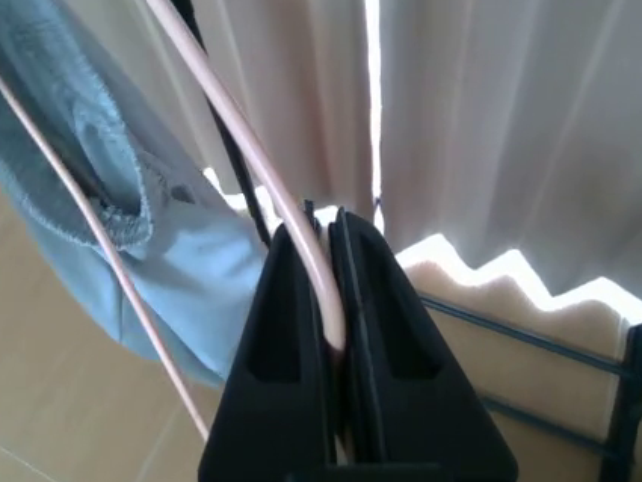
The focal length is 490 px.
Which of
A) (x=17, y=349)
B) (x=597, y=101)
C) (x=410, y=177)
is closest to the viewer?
(x=597, y=101)

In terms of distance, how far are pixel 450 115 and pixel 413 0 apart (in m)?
0.228

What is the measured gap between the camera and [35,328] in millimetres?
1175

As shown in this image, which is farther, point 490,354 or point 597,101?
point 490,354

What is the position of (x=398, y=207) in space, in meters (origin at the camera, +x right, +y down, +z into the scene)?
(0.147, -0.064, 0.976)

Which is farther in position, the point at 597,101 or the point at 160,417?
the point at 160,417

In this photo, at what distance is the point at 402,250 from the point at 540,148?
1.458 feet

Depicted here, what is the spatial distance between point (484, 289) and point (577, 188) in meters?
0.327

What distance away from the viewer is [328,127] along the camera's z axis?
83.8 centimetres

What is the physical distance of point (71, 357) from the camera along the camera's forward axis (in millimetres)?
1128

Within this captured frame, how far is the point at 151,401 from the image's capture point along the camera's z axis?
1.064 m

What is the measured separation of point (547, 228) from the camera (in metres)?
0.955

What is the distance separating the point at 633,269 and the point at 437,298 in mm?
367

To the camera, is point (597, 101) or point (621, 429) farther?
point (621, 429)

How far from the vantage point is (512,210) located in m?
0.866

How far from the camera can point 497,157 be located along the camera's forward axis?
2.599 feet

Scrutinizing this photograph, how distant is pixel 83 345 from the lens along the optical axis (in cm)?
114.1

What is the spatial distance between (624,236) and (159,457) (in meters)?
0.993

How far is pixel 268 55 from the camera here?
2.330 feet

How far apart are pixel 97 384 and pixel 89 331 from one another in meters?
0.137

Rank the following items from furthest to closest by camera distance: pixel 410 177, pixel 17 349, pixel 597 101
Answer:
pixel 17 349 > pixel 410 177 > pixel 597 101

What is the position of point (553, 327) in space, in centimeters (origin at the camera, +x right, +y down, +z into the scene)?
(47.2, 17.7, 103.5)

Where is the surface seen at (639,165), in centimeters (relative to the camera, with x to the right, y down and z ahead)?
(46.3, -11.0, 74.9)
